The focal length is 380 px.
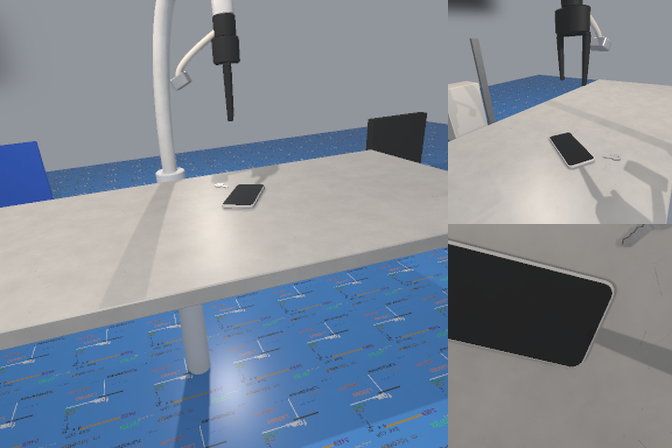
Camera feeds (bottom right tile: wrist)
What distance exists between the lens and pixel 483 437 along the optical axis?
0.343 m

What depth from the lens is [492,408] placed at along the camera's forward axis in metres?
0.329

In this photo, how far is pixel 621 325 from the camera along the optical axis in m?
0.311

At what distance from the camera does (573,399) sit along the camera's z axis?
1.111 ft

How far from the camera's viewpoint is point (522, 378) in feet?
1.048

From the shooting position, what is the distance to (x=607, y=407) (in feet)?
1.144

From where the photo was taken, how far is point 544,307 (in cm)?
28.3
